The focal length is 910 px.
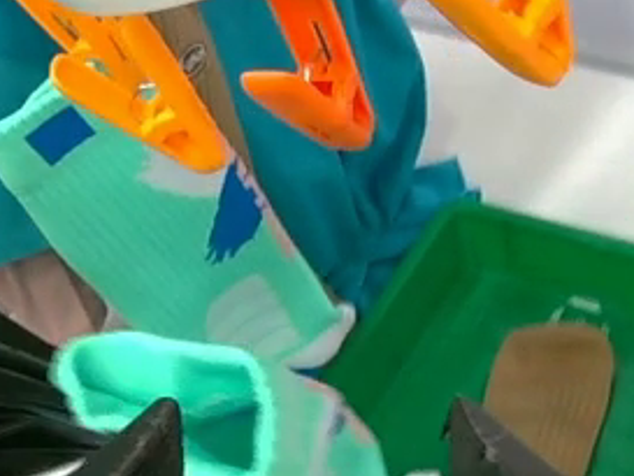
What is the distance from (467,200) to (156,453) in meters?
0.543

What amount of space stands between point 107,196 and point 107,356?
0.135m

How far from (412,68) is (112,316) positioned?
0.319 meters

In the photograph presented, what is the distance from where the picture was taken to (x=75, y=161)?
1.180 feet

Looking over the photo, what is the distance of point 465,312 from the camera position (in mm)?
651

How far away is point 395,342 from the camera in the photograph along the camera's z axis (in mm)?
618

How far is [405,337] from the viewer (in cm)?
62.7

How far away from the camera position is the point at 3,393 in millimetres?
248

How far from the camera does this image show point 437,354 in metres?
0.631

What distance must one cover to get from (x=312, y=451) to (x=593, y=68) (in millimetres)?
660

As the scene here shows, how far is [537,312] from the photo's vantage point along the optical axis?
24.91 inches

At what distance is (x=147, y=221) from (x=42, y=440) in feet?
0.467

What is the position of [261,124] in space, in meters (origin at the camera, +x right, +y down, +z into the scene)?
(-0.034, -0.069, 0.560)

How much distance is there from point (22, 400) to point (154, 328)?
6.59 inches

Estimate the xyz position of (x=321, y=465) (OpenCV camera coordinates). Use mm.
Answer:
(1, 60, 237)

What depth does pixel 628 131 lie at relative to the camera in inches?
28.91

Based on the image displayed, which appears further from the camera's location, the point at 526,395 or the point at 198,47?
the point at 526,395

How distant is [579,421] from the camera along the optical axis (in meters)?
0.559

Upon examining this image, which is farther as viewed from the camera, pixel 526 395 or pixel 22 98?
pixel 526 395

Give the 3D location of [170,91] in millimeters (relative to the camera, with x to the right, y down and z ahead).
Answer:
(-43, -42, 268)
